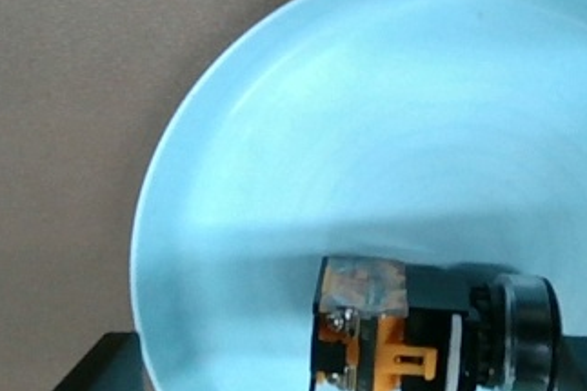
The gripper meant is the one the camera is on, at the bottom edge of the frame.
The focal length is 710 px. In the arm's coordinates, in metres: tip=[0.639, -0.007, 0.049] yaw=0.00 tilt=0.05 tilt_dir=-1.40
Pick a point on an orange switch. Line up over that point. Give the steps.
Orange switch: at (415, 340)
Going straight down, the gripper lands at: (354, 337)
Error right in the picture ≈ 0.016 m
Error up in the picture ≈ -0.002 m
Picture right, in the arm's axes = (cos(yaw), sin(yaw)) = (cos(0.00), sin(0.00)) = (1.000, 0.000)
Picture up, in the arm's axes = (-sin(yaw), cos(yaw)) = (0.000, 1.000)
Move = error right × picture right + error up × picture up = 0.016 × (1.000, 0.000) + (-0.002) × (0.000, 1.000) = (0.016, -0.002) m
Goal = tip + move = (0.639, -0.007) + (0.016, -0.002) = (0.655, -0.009) m
Distance to move = √(0.016² + (-0.002)²) = 0.016 m
Already lined up (within 0.02 m)? 0.016 < 0.02, so yes
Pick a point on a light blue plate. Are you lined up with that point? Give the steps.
Light blue plate: at (462, 100)
Going straight down, the gripper lands at: (354, 337)
Error right in the picture ≈ 0.032 m
Error up in the picture ≈ 0.058 m
Picture right, in the arm's axes = (cos(yaw), sin(yaw)) = (cos(0.00), sin(0.00)) = (1.000, 0.000)
Picture up, in the arm's axes = (-sin(yaw), cos(yaw)) = (0.000, 1.000)
Move = error right × picture right + error up × picture up = 0.032 × (1.000, 0.000) + 0.058 × (0.000, 1.000) = (0.032, 0.058) m
Goal = tip + move = (0.639, -0.007) + (0.032, 0.058) = (0.671, 0.051) m
Distance to move = √(0.032² + 0.058²) = 0.066 m
Lined up (within 0.02 m)? 0.066 ≥ 0.02, so no
